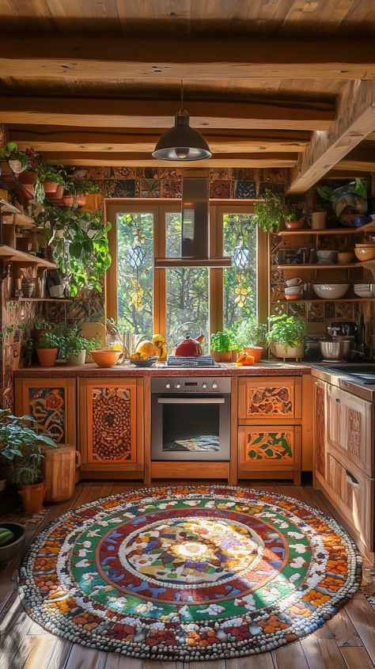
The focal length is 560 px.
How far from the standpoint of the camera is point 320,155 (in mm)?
3637

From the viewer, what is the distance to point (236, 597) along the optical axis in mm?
2539

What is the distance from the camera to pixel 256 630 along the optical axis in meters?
2.27

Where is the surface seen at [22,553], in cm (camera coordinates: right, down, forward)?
(-89, 118, 303)

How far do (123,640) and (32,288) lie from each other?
2.62 m

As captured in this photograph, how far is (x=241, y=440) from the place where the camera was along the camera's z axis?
13.8 ft

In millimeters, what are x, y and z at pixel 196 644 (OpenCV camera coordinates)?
(35, 1201, 2180)

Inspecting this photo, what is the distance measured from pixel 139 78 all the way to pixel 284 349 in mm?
2477

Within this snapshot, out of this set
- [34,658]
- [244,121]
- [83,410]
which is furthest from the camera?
[83,410]

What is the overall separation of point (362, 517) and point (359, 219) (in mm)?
2371

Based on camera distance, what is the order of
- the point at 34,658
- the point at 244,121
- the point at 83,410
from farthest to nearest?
1. the point at 83,410
2. the point at 244,121
3. the point at 34,658

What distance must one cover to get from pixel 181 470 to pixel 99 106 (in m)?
2.58

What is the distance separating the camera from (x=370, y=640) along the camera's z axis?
2225 mm

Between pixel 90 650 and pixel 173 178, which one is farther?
pixel 173 178

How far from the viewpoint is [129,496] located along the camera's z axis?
393 centimetres

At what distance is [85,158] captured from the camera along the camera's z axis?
14.4ft

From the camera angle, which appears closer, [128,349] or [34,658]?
[34,658]

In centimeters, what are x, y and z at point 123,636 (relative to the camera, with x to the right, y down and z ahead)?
(-25, 120, 223)

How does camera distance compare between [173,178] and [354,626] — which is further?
[173,178]

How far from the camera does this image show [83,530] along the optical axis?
10.9ft

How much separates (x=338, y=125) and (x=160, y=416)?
230cm

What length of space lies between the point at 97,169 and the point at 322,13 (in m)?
2.74

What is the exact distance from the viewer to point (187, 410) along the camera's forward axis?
419 centimetres
